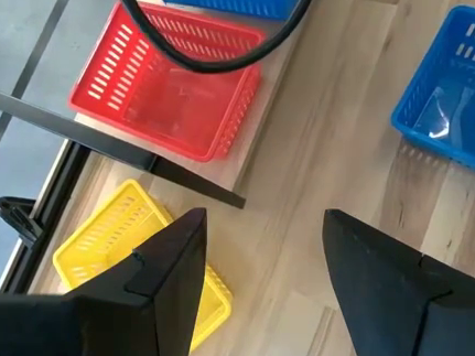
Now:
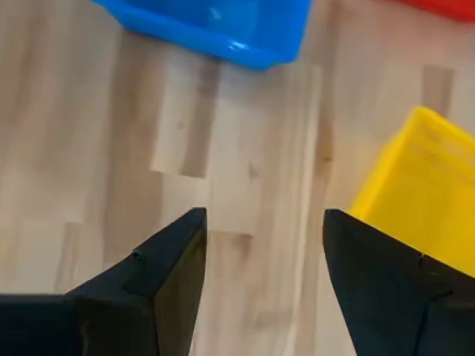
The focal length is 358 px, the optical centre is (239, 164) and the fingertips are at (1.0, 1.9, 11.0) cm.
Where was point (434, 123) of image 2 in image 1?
out of view
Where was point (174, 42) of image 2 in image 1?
[456, 161]
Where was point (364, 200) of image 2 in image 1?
out of view
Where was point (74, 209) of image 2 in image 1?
[333, 295]
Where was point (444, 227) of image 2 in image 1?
out of view
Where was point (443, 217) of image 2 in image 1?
out of view
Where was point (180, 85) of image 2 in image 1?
[453, 200]
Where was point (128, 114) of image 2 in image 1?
[396, 219]
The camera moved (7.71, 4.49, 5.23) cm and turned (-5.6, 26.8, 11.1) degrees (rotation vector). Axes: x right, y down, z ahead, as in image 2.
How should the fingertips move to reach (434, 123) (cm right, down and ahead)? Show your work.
In image 1: out of view, so can't triangulate
Estimated depth ≈ 26.5 cm
Right of the camera ≈ 14.6 cm
Down from the camera ≈ -3.0 cm
From the fingertips = (right, down, depth) - fingertips = (14.6, -3.0, 26.5) - (1.0, 1.9, 11.0) = (13.6, -4.9, 15.5) cm
Would the fingertips close on that exact spot? no
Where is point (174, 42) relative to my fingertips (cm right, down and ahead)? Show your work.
In image 1: (456, 161)
Lens distortion: small
Corrected for the turn = (456, 161) rotated by (5.6, -26.8, -11.1) degrees = (261, 107)
Shift in x = 261 - 174 = 87 px
Pixels from centre = 261 - 239 = 22 px
Depth = (focal length * move right - pixels from centre * move ahead) / shift = (358 * 7.71 - 22 * 5.23) / 87 = (2760.18 - 115.06) / 87 = 2645.12 / 87 = 30.4 cm
Right of the camera = (x - centre x) * depth / focal length = (174 - 239) * 30.4 / 358 = -5.5 cm
Down from the camera = (y - centre y) * depth / focal length = (42 - 164) * 30.4 / 358 = -10.4 cm
From the fingertips = (right, down, depth) - fingertips = (-5.5, -10.4, 30.4) - (1.0, 1.9, 11.0) = (-6.5, -12.3, 19.4) cm
Would the fingertips close on that exact spot? no
